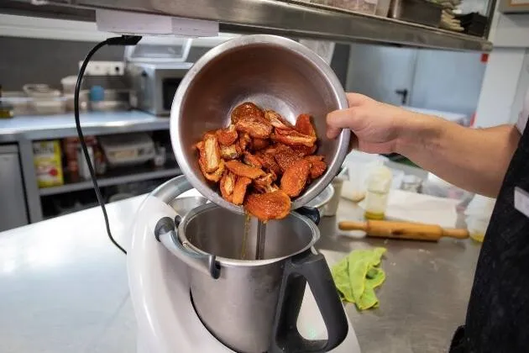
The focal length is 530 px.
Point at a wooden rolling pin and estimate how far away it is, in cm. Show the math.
Pixel: (402, 230)
Edges: (338, 225), (468, 235)
Size in the image = √((468 - 338)² + (235 - 225)²) = 130 px
Physical size ≈ 38.1 cm
Distance from the camera = focal length · physical size / size in the image = 530 · 38.1 / 130 = 155.3 cm
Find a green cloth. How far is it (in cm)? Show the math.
Pixel: (359, 277)
Edges: (356, 306), (365, 250)
Size in the image = √((365 - 356)² + (306 - 250)²) = 57 px
Physical size ≈ 14.4 cm
Distance from the camera = focal length · physical size / size in the image = 530 · 14.4 / 57 = 133.9 cm
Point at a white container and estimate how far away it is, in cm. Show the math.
Pixel: (127, 149)
Edges: (102, 148), (154, 149)
Size in the image = √((154 - 102)² + (149 - 148)²) = 52 px
Physical size ≈ 27.0 cm
Distance from the camera = focal length · physical size / size in the image = 530 · 27.0 / 52 = 275.2 cm
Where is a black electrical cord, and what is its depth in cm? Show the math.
Pixel: (77, 121)
Edges: (101, 42), (111, 240)
Size in the image = √((111 - 101)² + (240 - 42)²) = 198 px
Physical size ≈ 40.1 cm
Distance from the camera = focal length · physical size / size in the image = 530 · 40.1 / 198 = 107.3 cm
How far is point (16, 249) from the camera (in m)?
1.36
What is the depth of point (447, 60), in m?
3.61
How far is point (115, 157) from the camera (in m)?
2.68
